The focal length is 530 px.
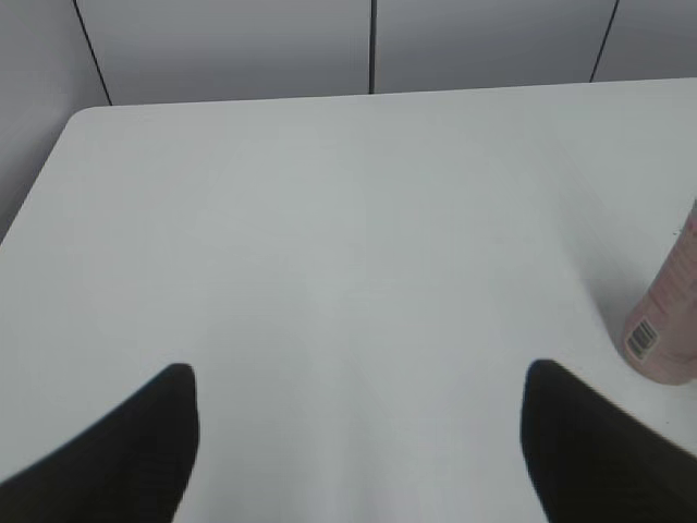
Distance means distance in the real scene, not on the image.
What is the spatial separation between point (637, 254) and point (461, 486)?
30.1 cm

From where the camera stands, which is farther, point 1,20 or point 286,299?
point 1,20

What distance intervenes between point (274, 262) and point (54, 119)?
36.9 cm

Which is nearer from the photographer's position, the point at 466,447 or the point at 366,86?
the point at 466,447

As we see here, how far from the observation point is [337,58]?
2.551 ft

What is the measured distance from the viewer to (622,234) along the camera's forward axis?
21.56 inches

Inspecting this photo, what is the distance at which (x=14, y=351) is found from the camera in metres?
0.45

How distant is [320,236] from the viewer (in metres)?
0.55

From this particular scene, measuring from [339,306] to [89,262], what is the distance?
9.78 inches

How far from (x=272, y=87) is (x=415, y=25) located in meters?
0.22

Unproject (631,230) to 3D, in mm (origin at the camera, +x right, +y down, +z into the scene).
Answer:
(289, -14, 552)

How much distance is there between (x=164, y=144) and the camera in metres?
0.68

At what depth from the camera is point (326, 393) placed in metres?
0.42

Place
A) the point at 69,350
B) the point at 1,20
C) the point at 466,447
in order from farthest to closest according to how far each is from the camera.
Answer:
the point at 1,20 → the point at 69,350 → the point at 466,447

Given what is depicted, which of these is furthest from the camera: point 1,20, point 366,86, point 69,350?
point 366,86

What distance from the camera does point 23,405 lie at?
1.348 ft

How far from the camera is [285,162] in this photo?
649 millimetres

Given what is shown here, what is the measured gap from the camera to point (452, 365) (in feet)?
1.44

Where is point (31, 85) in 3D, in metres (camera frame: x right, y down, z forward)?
(-0.367, -0.183, 0.626)

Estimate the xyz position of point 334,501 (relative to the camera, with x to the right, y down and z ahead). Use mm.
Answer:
(-9, 173, 363)

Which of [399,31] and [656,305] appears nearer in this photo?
[656,305]

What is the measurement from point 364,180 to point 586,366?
1.009 feet

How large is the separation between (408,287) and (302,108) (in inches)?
13.91
